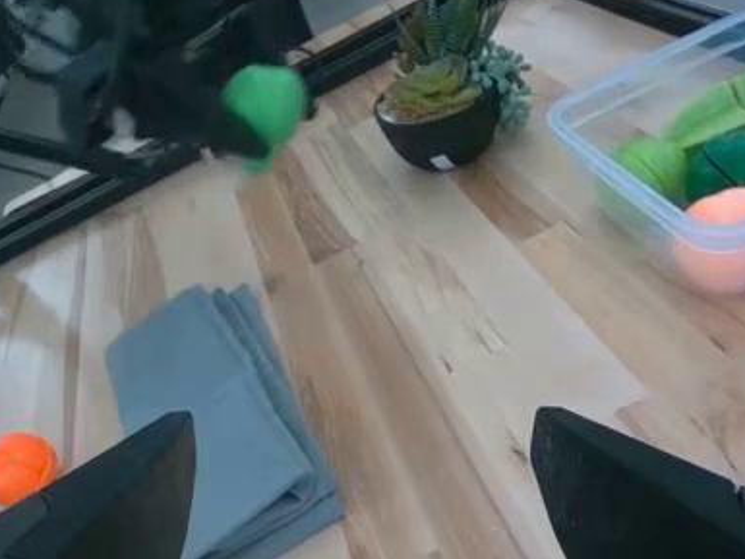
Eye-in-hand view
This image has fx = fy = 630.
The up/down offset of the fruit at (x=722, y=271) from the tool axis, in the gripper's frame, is 3.2 centimetres down.
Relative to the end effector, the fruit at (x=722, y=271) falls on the right.
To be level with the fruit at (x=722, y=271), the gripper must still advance 21.7 centimetres.
